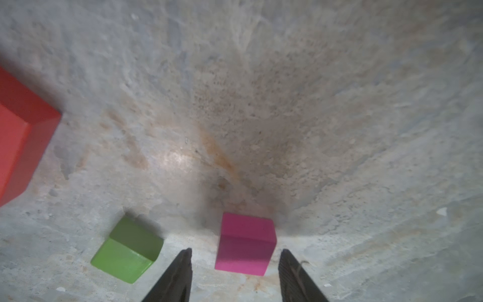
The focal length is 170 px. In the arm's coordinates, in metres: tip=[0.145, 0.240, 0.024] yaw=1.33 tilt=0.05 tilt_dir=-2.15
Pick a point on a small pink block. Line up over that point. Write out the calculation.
Small pink block: at (246, 243)
Going straight down, the gripper lands at: (236, 254)
Error right in the image ~ 0.005 m
Error up in the image ~ 0.007 m
Image right, in the arm's axes = (cos(yaw), sin(yaw)) = (cos(1.33), sin(1.33)) = (0.238, 0.971)
Image up, in the arm's axes = (-sin(yaw), cos(yaw)) = (-0.971, 0.238)
Move = error right * image right + error up * image up = 0.005 * (0.238, 0.971) + 0.007 * (-0.971, 0.238) = (-0.006, 0.007) m
Target = tip + move = (0.145, 0.240) + (-0.006, 0.007) = (0.139, 0.247) m
Length of the move = sqrt((-0.006)**2 + 0.007**2) = 0.009 m
Lined up to begin with (within 0.02 m)? 0.009 < 0.02, so yes
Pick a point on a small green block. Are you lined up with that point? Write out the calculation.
Small green block: at (128, 251)
Going straight down, the gripper lands at: (236, 254)
Error right in the image ~ -0.062 m
Error up in the image ~ -0.001 m
Image right, in the arm's axes = (cos(yaw), sin(yaw)) = (cos(1.33), sin(1.33)) = (0.238, 0.971)
Image up, in the arm's axes = (-sin(yaw), cos(yaw)) = (-0.971, 0.238)
Move = error right * image right + error up * image up = -0.062 * (0.238, 0.971) + (-0.001) * (-0.971, 0.238) = (-0.014, -0.060) m
Target = tip + move = (0.145, 0.240) + (-0.014, -0.060) = (0.131, 0.180) m
Length of the move = sqrt((-0.014)**2 + (-0.060)**2) = 0.062 m
Lined up (within 0.02 m)? 0.062 >= 0.02, so no
